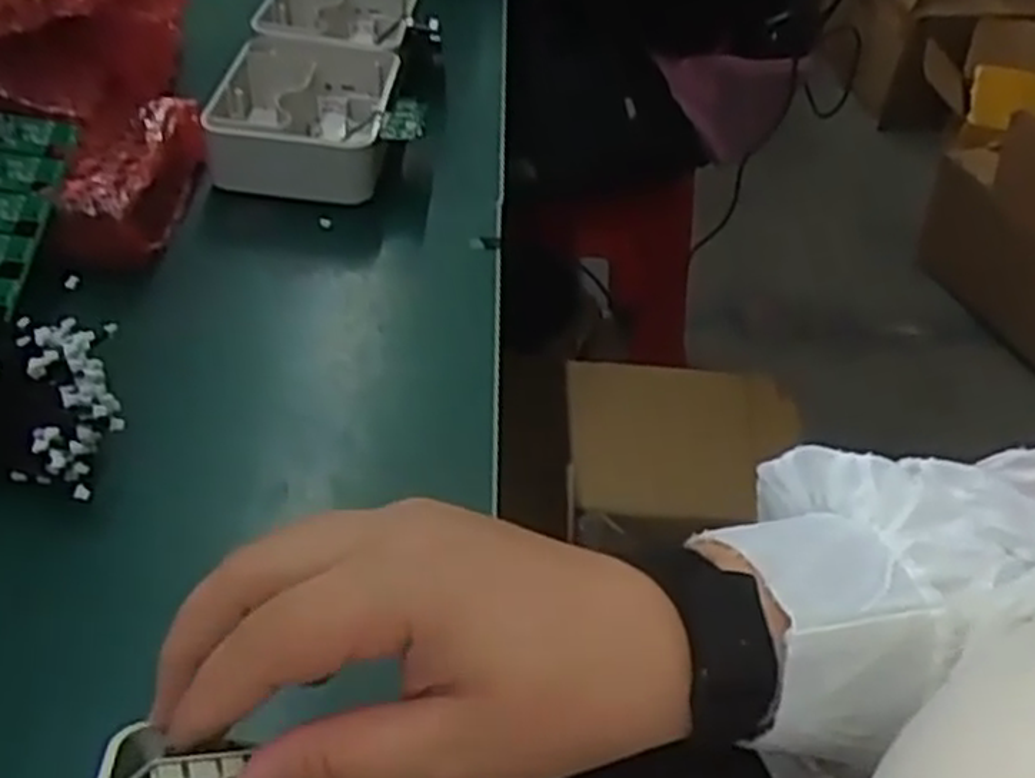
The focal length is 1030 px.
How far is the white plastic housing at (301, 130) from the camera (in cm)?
62.6
